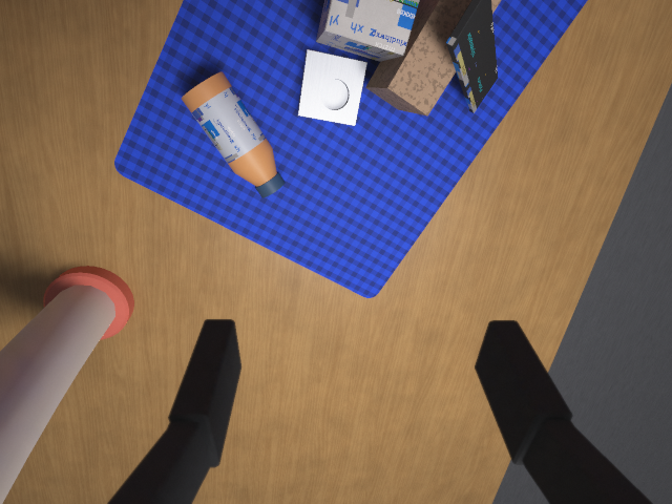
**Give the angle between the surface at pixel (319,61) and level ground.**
Approx. 0 degrees

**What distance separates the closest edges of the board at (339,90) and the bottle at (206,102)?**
Approx. 0.04 meters

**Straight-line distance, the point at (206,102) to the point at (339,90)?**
Approx. 0.13 meters

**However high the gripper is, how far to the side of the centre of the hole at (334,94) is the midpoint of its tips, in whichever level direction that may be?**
Approx. 0.06 meters

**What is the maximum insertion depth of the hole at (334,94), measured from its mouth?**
Approx. 0.01 meters

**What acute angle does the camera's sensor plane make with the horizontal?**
Approx. 24 degrees

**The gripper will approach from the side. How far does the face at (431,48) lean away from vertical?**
Approx. 90 degrees

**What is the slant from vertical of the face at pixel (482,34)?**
Approx. 37 degrees

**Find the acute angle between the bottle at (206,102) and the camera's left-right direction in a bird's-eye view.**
Approx. 59 degrees

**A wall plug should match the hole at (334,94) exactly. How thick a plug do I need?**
Approx. 0.03 meters

